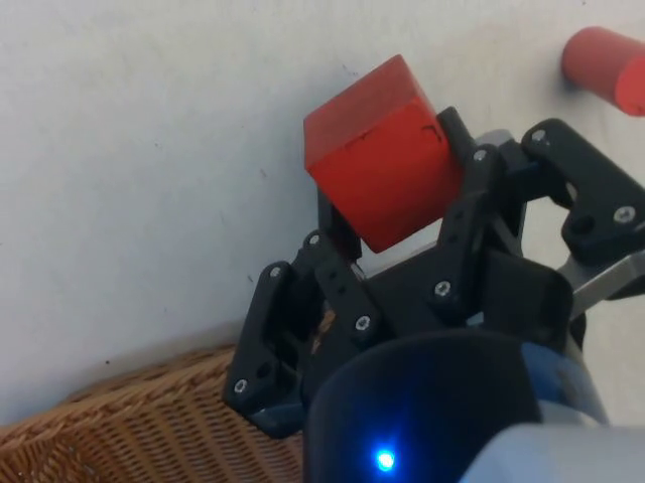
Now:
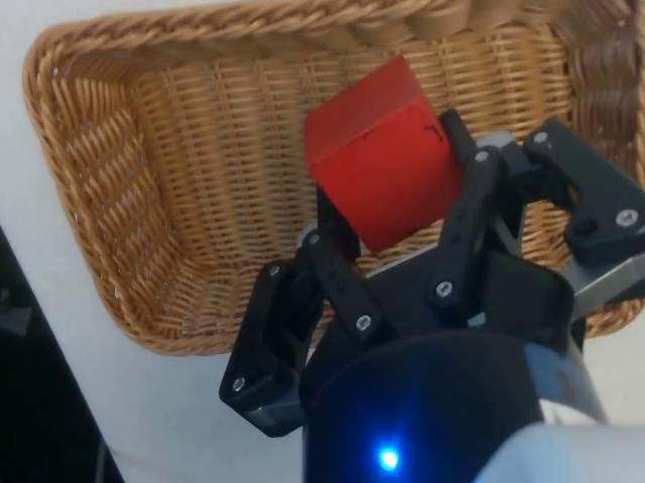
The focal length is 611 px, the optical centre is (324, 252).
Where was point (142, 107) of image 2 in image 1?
[73, 438]
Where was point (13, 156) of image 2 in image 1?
out of view
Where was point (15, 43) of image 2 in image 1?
out of view
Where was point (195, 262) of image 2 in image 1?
out of view
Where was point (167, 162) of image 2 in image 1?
[106, 469]
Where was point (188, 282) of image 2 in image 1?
out of view
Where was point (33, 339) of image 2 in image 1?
out of view
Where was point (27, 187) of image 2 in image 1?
out of view
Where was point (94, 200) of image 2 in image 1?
out of view
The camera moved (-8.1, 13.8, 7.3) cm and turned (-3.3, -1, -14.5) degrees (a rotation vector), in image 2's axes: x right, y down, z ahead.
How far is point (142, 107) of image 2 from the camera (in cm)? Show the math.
Match in image 1: (73, 438)
Lens distortion: small
Without the rotation = (73, 438) rotated by (3.3, 1, 14.5) degrees = (55, 334)
Parallax in y = 334 − 107 = 227 px
Pixels from centre = 334 − 252 = 82 px
Depth = (focal length × move down − pixels from centre × move ahead) ÷ parallax = (611 × 13.8 − 82 × 7.3) ÷ 227 = (8431.8 − 598.6) ÷ 227 = 7833.2 ÷ 227 = 34.5 cm
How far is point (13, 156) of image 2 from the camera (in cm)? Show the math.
Match in image 1: out of view, so can't triangulate
Estimated depth ≈ 39.0 cm
